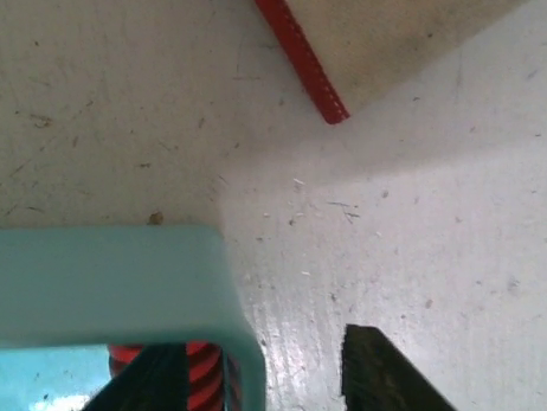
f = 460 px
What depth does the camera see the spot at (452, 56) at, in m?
0.127 m
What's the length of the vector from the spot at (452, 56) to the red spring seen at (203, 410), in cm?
11.3 cm
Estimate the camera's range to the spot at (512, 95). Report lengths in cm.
13.1 cm
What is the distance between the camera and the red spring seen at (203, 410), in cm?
11.0 cm
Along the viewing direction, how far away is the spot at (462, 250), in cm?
14.1 cm
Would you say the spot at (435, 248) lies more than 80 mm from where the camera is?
yep
